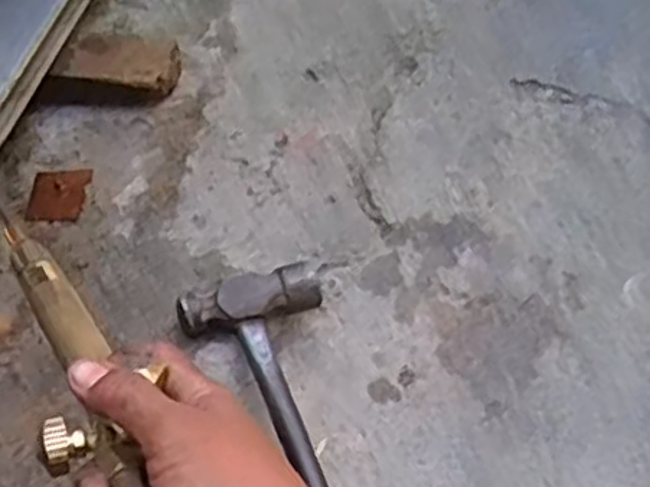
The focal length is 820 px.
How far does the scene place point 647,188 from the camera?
735mm

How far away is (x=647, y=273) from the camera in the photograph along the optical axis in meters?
0.677

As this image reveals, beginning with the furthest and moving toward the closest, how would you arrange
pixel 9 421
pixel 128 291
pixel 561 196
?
pixel 561 196, pixel 128 291, pixel 9 421

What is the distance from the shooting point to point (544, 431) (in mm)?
603

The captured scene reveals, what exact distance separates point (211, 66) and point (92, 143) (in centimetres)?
14.3

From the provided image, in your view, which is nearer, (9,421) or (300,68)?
(9,421)

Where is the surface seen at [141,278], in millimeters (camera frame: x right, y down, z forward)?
(-145, 28, 648)

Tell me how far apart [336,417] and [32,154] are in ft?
1.204

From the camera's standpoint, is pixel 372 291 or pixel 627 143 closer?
pixel 372 291

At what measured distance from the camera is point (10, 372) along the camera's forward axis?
1.975 feet

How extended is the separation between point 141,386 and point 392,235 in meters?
0.381

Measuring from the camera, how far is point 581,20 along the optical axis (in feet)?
2.809

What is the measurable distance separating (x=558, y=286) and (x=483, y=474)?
177 millimetres

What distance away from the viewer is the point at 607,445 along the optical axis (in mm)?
599

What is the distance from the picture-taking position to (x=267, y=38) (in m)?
0.827

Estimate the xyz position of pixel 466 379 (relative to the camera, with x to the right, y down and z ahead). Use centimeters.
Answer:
(10.9, 10.5, 63.1)

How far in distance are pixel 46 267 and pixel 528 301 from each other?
0.377 meters

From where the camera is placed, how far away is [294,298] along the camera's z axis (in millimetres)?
608

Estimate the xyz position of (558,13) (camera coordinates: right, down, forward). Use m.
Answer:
(0.248, -0.244, 0.873)

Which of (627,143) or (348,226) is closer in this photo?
(348,226)

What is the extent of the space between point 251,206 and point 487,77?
0.295m

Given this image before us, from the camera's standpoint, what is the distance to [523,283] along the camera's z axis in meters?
0.684

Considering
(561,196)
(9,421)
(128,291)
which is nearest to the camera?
(9,421)
